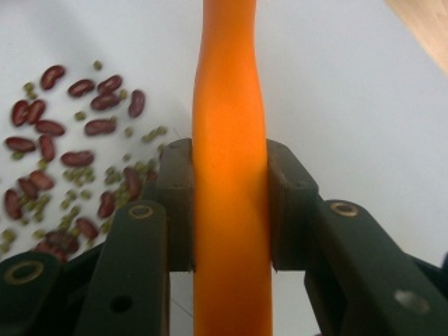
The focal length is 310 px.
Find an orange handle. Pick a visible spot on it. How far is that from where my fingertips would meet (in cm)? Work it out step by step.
Where the fingertips would meet: pixel (225, 185), depth ≈ 11.2 cm
Orange handle: pixel (233, 270), depth ≈ 7.9 cm
Ahead = object depth - fingertip depth = 7.9 - 11.2 = -3.3 cm
Right of the fingertips ≈ 0.0 cm
Down from the fingertips ≈ 2.0 cm
Straight-line distance = √(ahead² + right² + down²) = √((-3.3)² + 0.0² + 2.0²) = 3.9 cm
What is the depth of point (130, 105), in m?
0.176
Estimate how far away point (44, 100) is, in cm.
16.7
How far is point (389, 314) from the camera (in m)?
0.044
